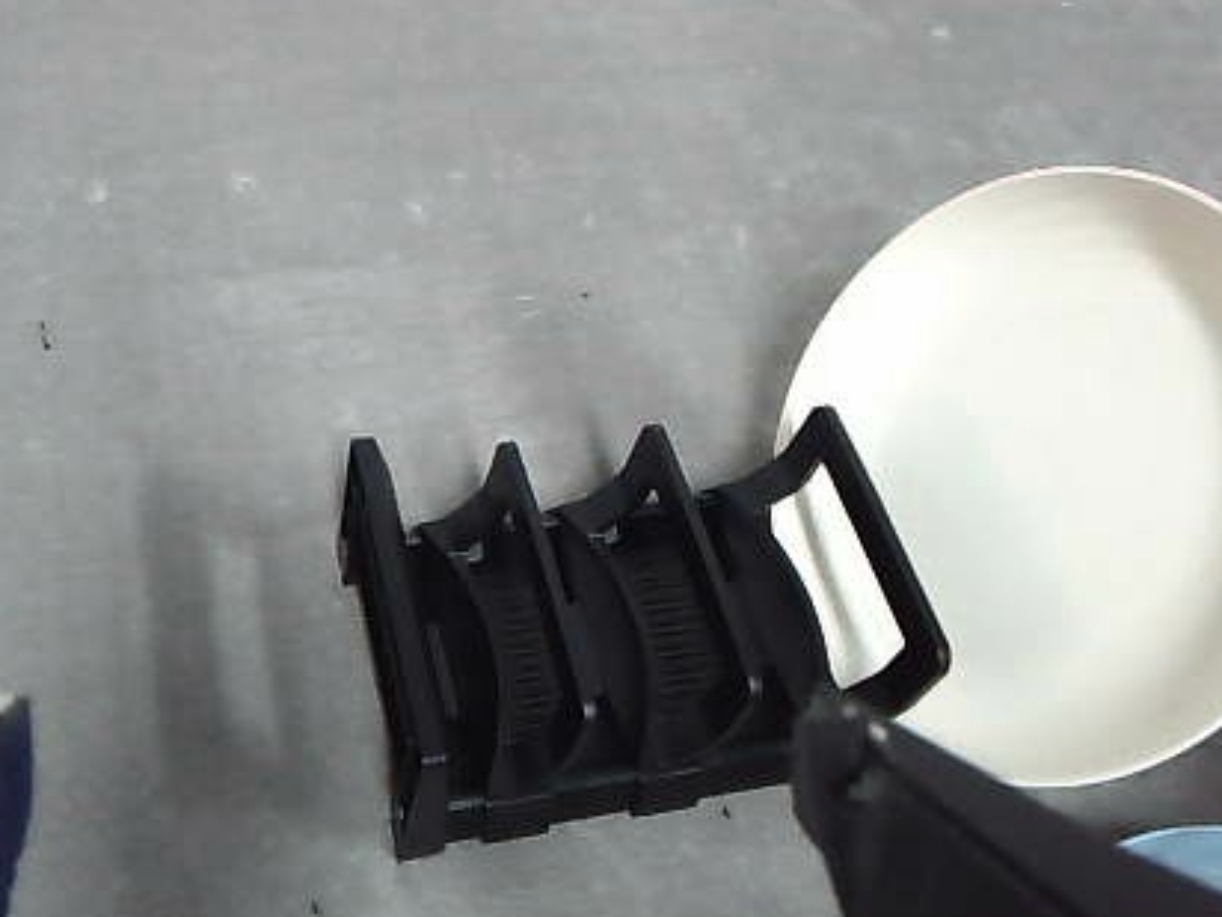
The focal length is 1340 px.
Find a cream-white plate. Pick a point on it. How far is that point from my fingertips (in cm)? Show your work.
Where the fingertips would meet: pixel (419, 737), depth ≈ 13.3 cm
Cream-white plate: pixel (1066, 479), depth ≈ 45.2 cm
Ahead = object depth − fingertip depth = 45.2 − 13.3 = 31.9 cm
Right of the fingertips ≈ 21.6 cm
Down from the fingertips ≈ -2.2 cm
Straight-line distance = √(ahead² + right² + down²) = √(31.9² + 21.6² + (-2.2)²) = 38.6 cm
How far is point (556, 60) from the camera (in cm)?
71.5
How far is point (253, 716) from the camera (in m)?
0.483
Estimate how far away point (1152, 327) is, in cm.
43.6
